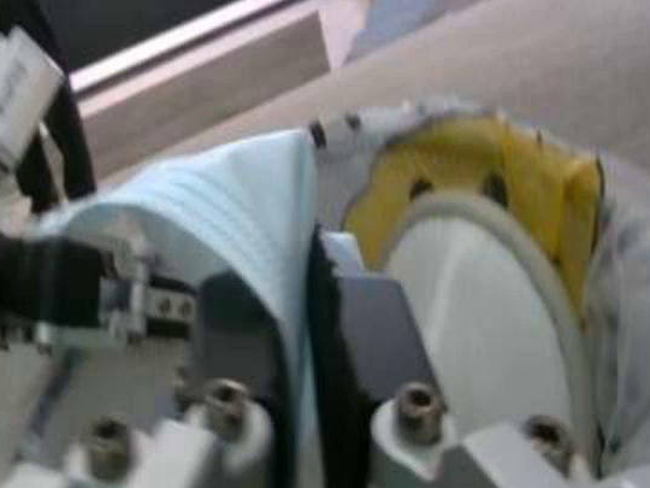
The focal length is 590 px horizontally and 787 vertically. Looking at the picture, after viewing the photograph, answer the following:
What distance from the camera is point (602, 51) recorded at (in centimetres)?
179.5

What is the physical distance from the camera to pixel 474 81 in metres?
1.917

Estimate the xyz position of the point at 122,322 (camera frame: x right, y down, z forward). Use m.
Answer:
(-0.073, 0.021, 0.198)

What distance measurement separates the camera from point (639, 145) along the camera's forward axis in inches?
48.28

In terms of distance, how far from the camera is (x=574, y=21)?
216.6 centimetres

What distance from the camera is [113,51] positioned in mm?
4118

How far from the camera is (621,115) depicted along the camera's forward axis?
4.512 feet

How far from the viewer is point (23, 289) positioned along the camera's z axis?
183mm

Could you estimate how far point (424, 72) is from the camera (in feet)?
7.161

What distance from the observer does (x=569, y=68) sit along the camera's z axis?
1745 mm
